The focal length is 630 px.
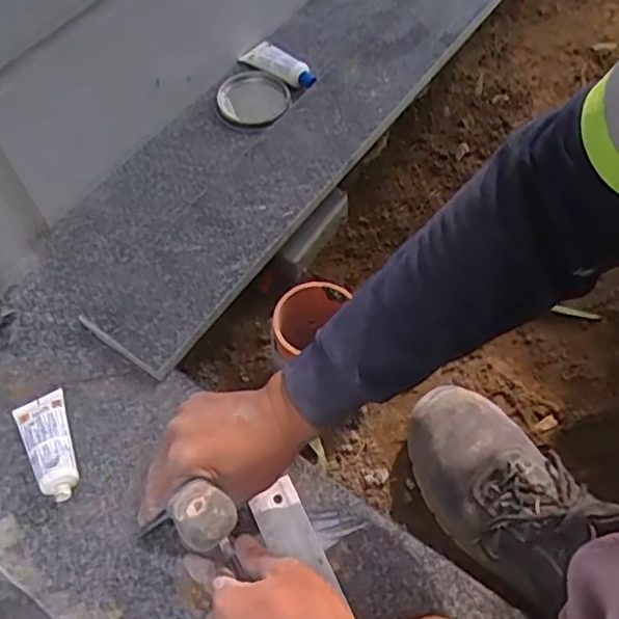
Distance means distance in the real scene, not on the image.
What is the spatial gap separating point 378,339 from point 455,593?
230 millimetres

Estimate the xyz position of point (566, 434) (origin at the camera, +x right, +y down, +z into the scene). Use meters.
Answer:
(0.268, 0.131, 0.654)

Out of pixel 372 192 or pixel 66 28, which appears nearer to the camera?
pixel 66 28

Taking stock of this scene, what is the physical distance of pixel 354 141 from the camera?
2.313 feet

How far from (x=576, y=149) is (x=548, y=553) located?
322mm

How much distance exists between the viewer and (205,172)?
2.305 feet

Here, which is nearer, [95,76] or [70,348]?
[70,348]

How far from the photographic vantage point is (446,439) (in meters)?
0.567

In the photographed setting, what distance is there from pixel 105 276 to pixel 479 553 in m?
0.446

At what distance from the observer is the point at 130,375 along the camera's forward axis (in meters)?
0.585

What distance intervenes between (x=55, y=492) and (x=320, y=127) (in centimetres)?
46.7

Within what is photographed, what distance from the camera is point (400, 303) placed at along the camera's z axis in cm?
40.6

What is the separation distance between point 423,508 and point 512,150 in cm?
38.3

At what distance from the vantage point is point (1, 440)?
21.85 inches

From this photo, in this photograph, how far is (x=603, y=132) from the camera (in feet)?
1.049

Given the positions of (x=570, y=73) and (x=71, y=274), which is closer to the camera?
(x=71, y=274)

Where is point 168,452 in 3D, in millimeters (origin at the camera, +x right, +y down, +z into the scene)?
(-98, 100, 437)

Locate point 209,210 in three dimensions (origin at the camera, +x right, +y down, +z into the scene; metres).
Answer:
(-0.105, -0.104, 0.655)

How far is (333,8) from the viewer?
875 millimetres

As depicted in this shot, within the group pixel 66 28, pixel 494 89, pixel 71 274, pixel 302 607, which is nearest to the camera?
pixel 302 607

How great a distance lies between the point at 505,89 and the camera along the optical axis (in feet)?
3.105

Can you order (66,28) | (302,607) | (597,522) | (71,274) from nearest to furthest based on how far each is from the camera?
(302,607)
(597,522)
(66,28)
(71,274)

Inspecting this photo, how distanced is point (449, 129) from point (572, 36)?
304 mm
